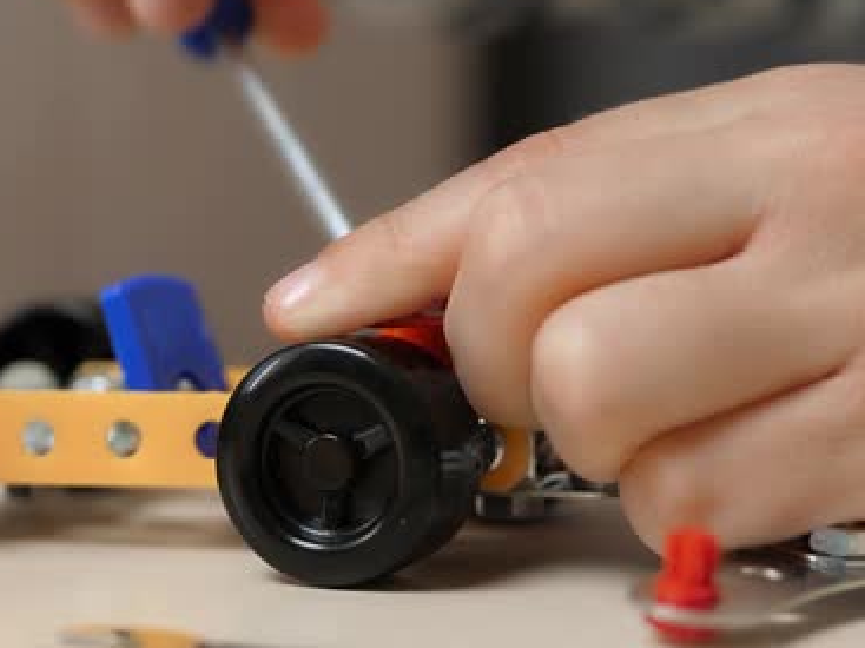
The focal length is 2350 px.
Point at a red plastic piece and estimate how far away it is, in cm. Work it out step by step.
Position in the image: (687, 580)
Opposite edges: (679, 642), (694, 529)
Size in pixels = sqrt((694 - 679)**2 + (642 - 529)**2) = 114 px
Actual size ~ 1.2 cm
Distance = focal length * actual size / size in pixels = 2350 * 1.2 / 114 = 24.7 cm
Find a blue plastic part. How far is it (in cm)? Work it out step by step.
Position in the image: (161, 335)
Opposite edges: (116, 283), (208, 389)
Size in pixels = sqrt((208 - 116)**2 + (389 - 283)**2) = 140 px
Actual size ~ 1.9 cm
Distance = focal length * actual size / size in pixels = 2350 * 1.9 / 140 = 31.9 cm
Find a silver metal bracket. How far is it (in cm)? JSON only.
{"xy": [833, 576], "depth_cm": 26.9}
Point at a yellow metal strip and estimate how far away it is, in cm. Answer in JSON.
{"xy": [86, 437], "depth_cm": 29.2}
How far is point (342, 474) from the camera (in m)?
0.263
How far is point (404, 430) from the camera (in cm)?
26.1
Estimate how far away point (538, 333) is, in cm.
26.3
